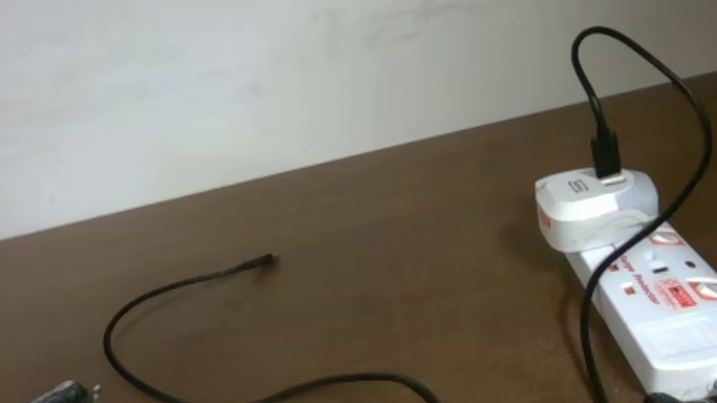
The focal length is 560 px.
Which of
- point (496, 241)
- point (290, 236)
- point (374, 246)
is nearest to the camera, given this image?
point (496, 241)

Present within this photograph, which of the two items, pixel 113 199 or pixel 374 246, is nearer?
pixel 374 246

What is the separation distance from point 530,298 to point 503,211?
4.39 inches

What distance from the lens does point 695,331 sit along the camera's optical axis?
0.894 ft

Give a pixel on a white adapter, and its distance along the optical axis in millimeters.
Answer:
(591, 203), 338 millimeters

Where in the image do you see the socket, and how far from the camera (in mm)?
(669, 308), 290 mm

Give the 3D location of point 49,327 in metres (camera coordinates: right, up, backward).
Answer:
(-0.260, -0.106, -0.473)

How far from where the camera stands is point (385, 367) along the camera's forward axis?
0.340 m

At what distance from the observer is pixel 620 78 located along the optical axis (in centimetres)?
60.5

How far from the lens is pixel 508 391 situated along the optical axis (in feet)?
0.988

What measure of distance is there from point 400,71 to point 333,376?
0.352 metres

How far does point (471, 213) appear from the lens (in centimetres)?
46.7

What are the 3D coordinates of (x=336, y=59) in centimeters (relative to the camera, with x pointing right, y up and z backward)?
(-2.2, 14.6, -58.1)

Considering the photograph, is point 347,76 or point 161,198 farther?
point 161,198

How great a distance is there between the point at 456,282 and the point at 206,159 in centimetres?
34.9

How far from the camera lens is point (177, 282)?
1.593 feet

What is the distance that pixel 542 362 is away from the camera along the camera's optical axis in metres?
0.313

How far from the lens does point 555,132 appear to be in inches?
22.19

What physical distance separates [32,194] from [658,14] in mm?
707

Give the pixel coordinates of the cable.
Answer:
[371, 377]
